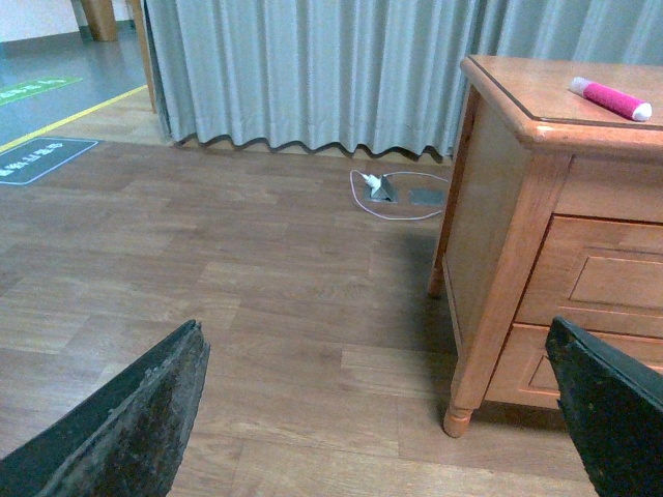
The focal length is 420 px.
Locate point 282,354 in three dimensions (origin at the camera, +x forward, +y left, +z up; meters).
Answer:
(0.821, 0.097, -0.199)

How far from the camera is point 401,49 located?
1472 millimetres

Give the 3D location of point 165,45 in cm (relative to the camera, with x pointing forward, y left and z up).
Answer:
(151.0, 61.1, 77.3)

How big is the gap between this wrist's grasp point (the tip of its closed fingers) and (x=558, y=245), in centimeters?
41.5

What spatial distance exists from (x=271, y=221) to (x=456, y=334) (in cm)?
71.7

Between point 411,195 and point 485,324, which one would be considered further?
point 411,195

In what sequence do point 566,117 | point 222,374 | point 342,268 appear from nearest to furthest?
point 566,117, point 222,374, point 342,268

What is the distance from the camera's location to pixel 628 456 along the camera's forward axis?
7.4 centimetres

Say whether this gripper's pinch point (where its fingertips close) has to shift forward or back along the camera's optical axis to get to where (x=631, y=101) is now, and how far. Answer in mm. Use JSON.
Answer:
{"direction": "forward", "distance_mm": 278}

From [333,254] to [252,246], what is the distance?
0.722 ft

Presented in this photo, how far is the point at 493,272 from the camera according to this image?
1.574 ft

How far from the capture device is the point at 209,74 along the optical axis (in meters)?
1.571

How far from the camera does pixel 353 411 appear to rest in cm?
71.3

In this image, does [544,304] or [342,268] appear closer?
[544,304]

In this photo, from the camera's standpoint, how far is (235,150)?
1.708 m

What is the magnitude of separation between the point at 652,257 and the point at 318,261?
74.9 cm

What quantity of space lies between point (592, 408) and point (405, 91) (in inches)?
63.75

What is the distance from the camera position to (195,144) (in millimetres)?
1739

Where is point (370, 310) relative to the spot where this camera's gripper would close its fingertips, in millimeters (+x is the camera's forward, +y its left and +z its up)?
(838, -80, -104)

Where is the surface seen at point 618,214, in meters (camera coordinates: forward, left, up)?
(0.413, -0.291, 0.040)

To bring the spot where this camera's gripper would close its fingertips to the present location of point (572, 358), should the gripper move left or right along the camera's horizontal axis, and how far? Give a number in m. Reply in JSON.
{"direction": "right", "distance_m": 0.043}

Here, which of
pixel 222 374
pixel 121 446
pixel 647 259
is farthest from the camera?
pixel 222 374

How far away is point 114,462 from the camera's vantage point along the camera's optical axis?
6.7 cm

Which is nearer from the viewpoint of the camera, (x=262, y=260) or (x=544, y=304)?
(x=544, y=304)

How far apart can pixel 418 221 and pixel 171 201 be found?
78.2cm

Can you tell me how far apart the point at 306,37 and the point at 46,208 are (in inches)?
40.67

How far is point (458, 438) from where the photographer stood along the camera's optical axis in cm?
67.4
